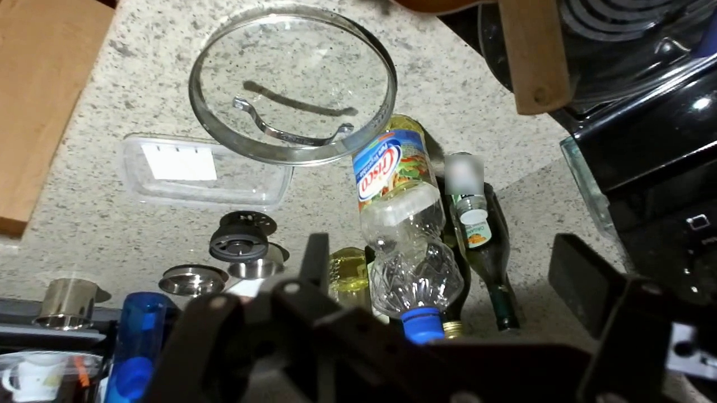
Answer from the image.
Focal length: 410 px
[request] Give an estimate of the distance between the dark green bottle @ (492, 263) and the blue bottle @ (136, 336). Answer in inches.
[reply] 32.2
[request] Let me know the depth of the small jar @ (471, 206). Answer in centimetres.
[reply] 58.2
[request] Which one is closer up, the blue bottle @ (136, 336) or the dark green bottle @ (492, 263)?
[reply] dark green bottle
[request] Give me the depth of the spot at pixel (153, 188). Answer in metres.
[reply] 0.614
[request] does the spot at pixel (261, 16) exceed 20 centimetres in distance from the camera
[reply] yes
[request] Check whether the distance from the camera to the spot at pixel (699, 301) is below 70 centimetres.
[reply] yes
